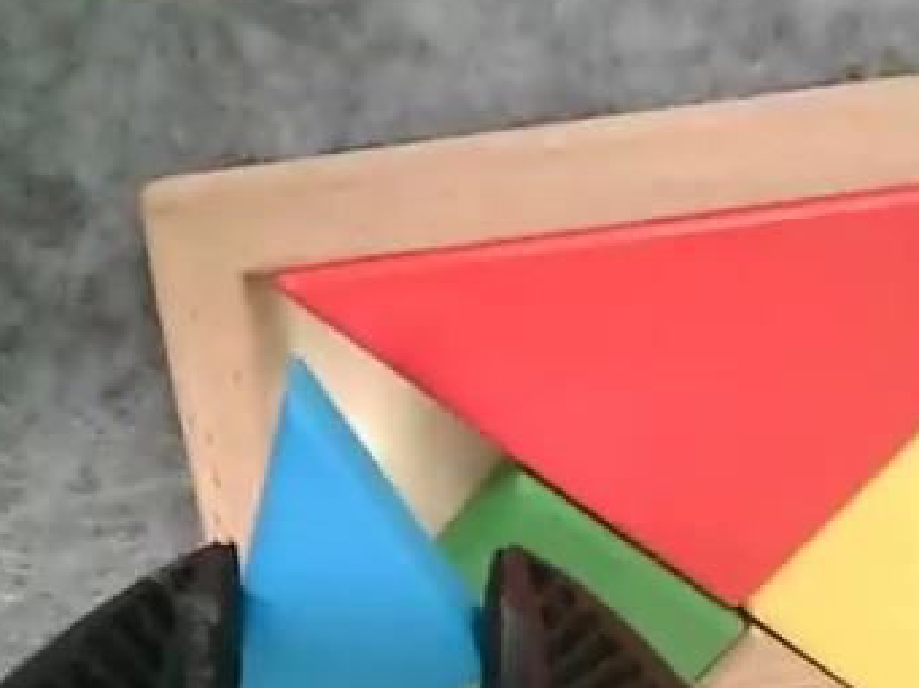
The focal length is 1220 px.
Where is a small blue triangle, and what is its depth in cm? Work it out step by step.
Position in the image: (359, 619)
Endpoints: (243, 574), (472, 623)
Span in the image = √((472 - 243)² + (623 - 574)²) = 234 px
Actual span ≈ 2.2 cm
Distance from the camera = focal length · actual span / span in the image = 1220 · 2.2 / 234 = 11.5 cm
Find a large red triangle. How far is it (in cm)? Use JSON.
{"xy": [707, 376], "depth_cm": 13.5}
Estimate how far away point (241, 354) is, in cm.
13.3
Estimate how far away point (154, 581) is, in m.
0.114
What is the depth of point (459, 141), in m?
0.127
